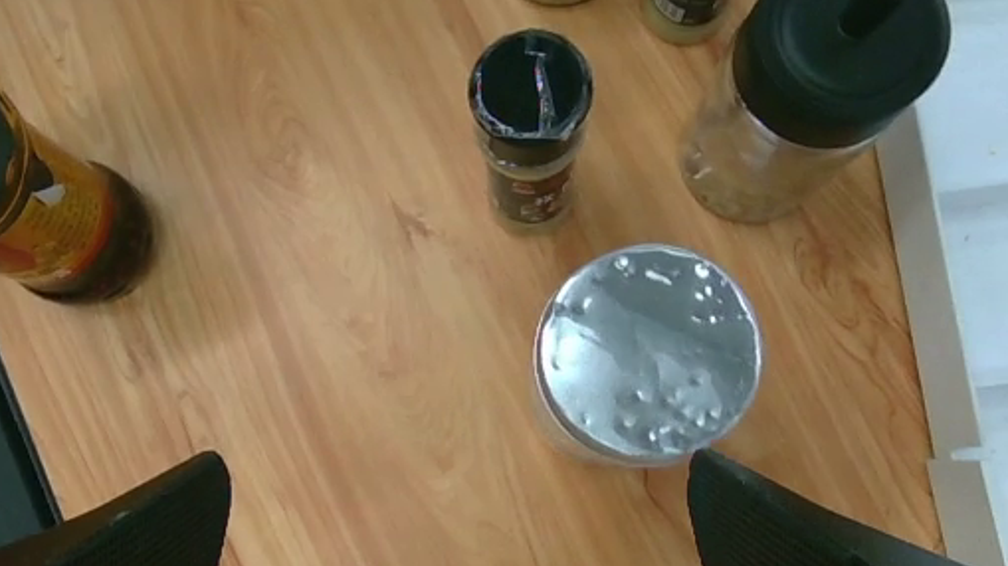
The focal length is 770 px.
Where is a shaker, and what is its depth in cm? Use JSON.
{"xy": [840, 44], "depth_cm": 24.1}
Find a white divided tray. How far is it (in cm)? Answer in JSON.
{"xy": [995, 169], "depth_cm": 33.7}
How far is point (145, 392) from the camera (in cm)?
35.5
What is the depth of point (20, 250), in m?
0.280
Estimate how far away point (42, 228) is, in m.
0.280
